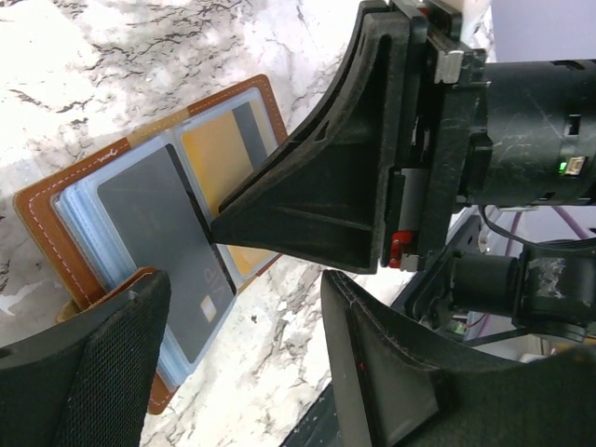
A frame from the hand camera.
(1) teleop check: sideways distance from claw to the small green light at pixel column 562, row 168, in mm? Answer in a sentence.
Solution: Measured left/right from the fingertips, the small green light at pixel column 562, row 168 sits 114mm to the right.
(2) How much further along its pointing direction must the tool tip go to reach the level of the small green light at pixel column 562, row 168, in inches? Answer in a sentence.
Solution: The along-axis distance from the fingertips to the small green light at pixel column 562, row 168 works out to 1.0in.
